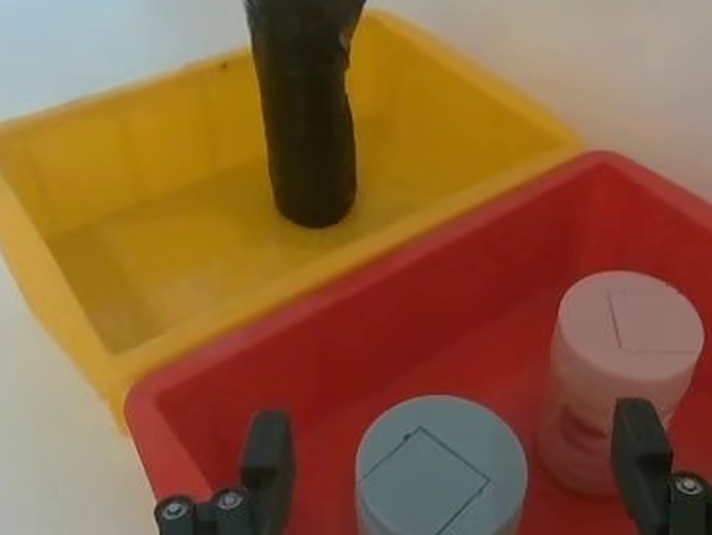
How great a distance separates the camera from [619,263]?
1.180 feet

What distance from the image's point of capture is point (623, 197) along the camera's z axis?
1.124 feet

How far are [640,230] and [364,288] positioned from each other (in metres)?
0.138

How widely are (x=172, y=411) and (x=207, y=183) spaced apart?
206 millimetres

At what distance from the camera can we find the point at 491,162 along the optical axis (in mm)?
409

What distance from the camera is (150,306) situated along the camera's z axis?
380mm

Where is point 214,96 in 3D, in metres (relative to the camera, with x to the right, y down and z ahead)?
(-0.076, -0.093, 0.422)

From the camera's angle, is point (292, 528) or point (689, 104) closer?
point (292, 528)

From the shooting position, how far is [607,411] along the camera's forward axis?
0.255 meters

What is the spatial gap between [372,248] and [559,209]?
95mm

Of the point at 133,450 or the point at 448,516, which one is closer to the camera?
the point at 448,516

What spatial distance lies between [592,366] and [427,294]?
8.9 cm

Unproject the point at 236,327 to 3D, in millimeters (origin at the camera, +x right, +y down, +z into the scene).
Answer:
(-42, 21, 279)

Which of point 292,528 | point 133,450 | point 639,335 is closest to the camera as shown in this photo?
point 639,335

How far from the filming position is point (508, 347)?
0.355m

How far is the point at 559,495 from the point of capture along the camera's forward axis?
0.987ft

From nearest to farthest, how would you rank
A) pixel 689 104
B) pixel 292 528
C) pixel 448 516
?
pixel 448 516
pixel 292 528
pixel 689 104

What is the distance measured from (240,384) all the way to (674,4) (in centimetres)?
27.0

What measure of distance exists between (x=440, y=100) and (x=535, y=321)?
0.456 feet

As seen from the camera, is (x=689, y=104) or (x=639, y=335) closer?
(x=639, y=335)

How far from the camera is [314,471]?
312 mm

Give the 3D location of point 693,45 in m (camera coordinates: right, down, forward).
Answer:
(0.164, -0.108, 0.358)

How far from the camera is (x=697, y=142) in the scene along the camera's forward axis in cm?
37.9
